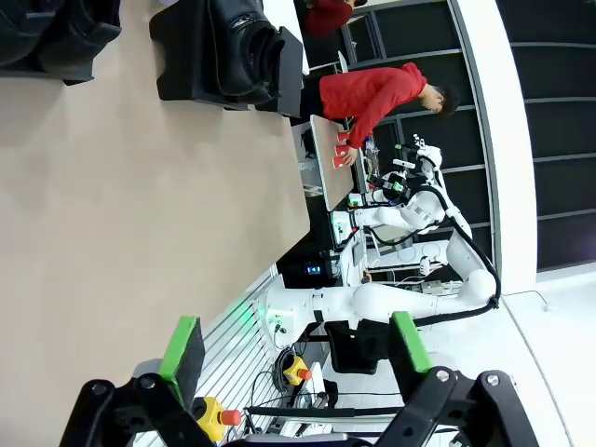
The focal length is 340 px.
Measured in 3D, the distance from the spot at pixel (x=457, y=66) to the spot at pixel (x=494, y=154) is 126 cm.
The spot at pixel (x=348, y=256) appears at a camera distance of 246 cm.
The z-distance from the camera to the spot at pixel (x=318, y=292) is 105 cm.
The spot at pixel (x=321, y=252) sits 221 cm from the camera.
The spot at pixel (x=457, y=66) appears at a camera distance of 380 cm.
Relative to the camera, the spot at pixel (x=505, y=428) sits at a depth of 7 cm.
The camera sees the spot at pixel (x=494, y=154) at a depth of 379 cm.
